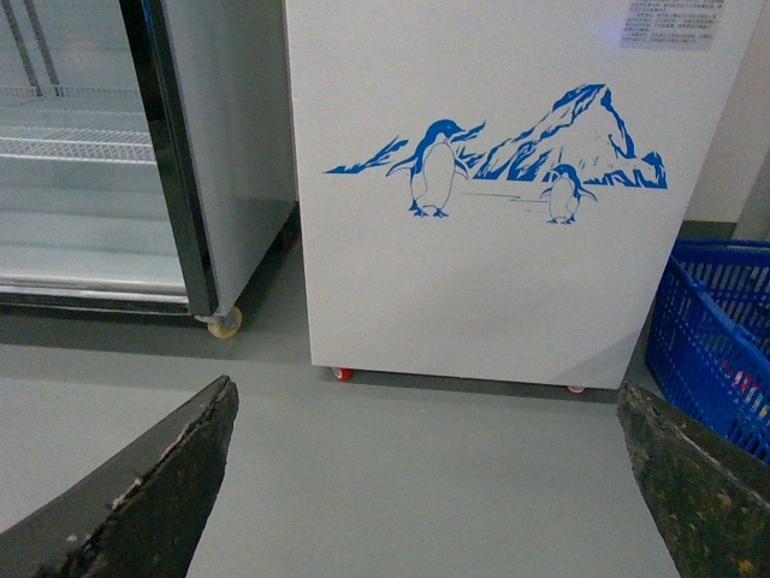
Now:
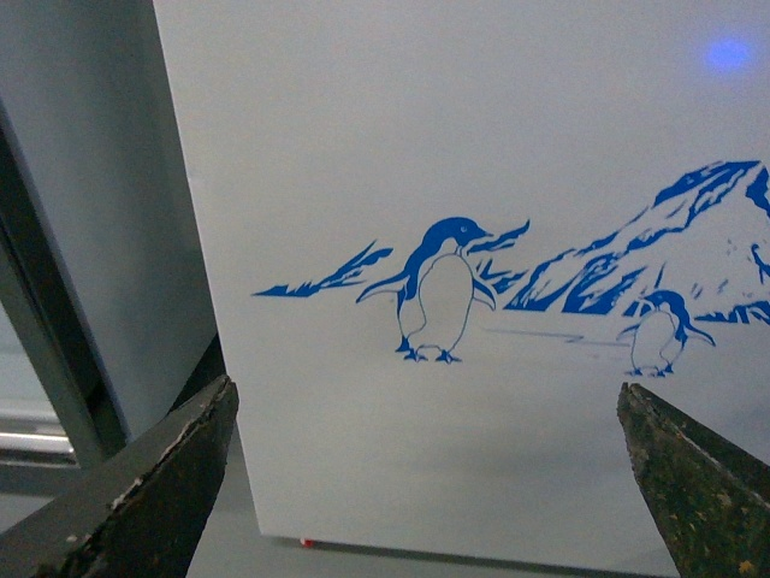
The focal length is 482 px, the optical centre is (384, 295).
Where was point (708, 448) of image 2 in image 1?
on the gripper
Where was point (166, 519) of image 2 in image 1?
on the gripper
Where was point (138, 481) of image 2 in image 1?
on the gripper
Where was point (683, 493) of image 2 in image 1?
on the gripper
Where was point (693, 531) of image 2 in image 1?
on the gripper
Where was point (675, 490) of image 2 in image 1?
on the gripper
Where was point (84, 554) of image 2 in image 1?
on the gripper
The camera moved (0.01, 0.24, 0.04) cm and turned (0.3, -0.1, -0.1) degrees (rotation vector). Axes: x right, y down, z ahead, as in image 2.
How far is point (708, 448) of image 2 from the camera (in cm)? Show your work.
Same point in image 1: it moves with the camera, so can't triangulate
Depth by eye ≈ 7.7 cm
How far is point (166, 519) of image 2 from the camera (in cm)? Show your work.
Same point in image 1: it moves with the camera, so can't triangulate
Depth by eye ≈ 7.4 cm
